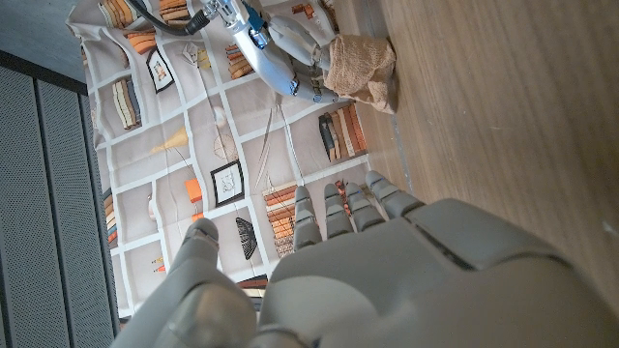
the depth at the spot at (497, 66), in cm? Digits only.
12.3
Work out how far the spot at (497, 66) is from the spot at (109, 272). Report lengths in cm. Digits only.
178.5
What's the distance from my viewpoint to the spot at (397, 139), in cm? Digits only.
32.4
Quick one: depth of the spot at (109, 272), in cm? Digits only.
126.3
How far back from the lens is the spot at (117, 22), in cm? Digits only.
73.7
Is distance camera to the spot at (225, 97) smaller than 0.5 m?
No
